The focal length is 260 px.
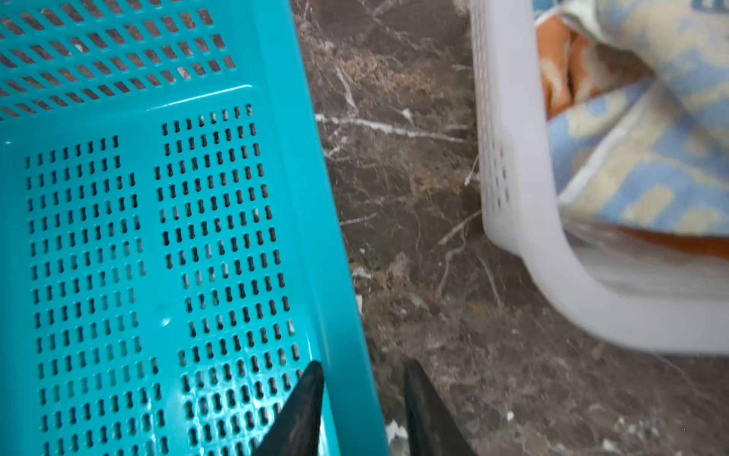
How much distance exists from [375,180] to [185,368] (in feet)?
0.557

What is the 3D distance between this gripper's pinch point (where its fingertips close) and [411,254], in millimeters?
100

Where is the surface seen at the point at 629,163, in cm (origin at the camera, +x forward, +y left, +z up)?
(11.9, -12.4, 2.8)

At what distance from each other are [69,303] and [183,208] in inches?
3.56

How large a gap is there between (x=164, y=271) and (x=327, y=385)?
0.505ft

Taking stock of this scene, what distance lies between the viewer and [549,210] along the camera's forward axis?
8.0 cm

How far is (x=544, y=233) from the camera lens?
7.9cm

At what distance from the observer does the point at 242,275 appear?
17.0cm

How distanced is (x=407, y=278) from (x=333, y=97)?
0.140 meters

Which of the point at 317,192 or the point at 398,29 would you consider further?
the point at 398,29

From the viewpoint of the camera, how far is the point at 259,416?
6.17 inches

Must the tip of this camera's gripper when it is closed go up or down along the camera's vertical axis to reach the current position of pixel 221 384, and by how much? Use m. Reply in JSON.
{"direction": "down", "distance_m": 0.041}

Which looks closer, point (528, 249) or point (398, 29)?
point (528, 249)

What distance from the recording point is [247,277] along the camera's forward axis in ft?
0.557

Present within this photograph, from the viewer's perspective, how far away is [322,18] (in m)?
0.206

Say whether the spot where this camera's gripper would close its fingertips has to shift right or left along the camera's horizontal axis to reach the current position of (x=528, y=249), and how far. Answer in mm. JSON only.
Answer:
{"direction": "right", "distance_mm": 52}

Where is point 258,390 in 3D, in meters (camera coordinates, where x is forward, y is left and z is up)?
(0.162, 0.066, -0.096)

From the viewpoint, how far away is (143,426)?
155mm

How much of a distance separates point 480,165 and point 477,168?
12 mm

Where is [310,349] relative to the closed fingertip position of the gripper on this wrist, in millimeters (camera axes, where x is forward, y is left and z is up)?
(68, 32, -21)

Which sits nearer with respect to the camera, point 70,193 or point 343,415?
point 343,415

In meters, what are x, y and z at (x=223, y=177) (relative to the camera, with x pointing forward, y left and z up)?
(0.183, 0.100, 0.034)

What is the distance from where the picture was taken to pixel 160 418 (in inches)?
6.22

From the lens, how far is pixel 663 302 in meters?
0.077

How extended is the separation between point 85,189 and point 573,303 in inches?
11.06
